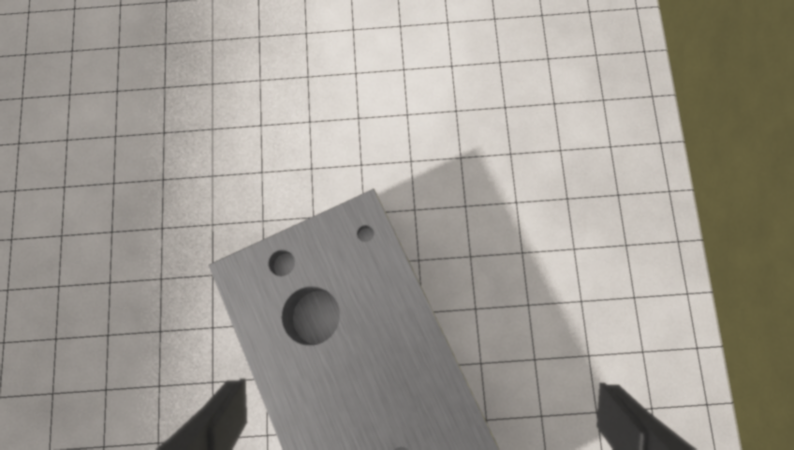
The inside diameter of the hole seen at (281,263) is 12 mm.
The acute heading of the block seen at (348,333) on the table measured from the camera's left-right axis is 65°.
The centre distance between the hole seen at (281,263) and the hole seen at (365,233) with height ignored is 39 mm.
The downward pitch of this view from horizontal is 78°.
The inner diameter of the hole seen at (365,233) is 8 mm.
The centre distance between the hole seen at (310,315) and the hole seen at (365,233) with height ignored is 42 mm.
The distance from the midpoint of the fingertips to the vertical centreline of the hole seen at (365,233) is 65 mm.
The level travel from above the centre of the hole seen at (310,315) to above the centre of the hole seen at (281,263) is 26 mm.
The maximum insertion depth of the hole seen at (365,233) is 7 mm.
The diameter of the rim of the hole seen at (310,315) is 25 mm.
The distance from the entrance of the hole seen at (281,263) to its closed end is 10 mm.
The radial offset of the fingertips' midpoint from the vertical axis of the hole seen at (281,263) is 76 mm.
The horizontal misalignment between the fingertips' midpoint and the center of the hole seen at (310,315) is 52 mm.
